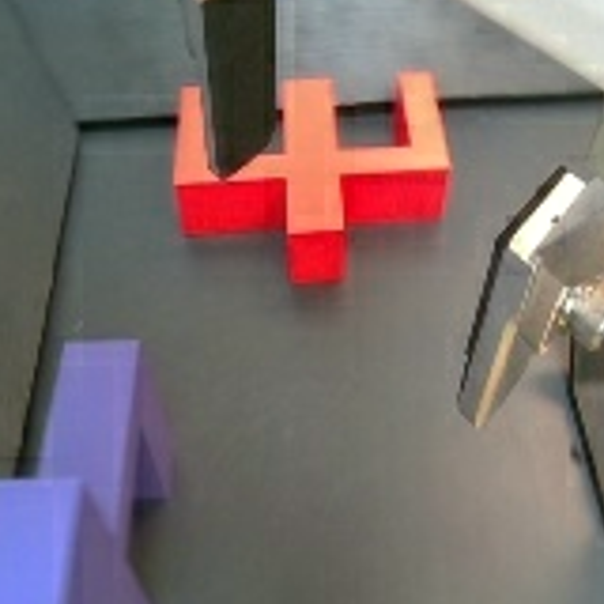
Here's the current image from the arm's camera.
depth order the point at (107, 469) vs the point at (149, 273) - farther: the point at (149, 273)
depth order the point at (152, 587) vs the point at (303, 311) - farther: the point at (303, 311)
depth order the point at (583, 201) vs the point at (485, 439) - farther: the point at (485, 439)
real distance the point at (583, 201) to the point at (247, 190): 0.252 meters
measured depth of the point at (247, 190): 0.342 meters
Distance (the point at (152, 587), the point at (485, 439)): 0.165 meters
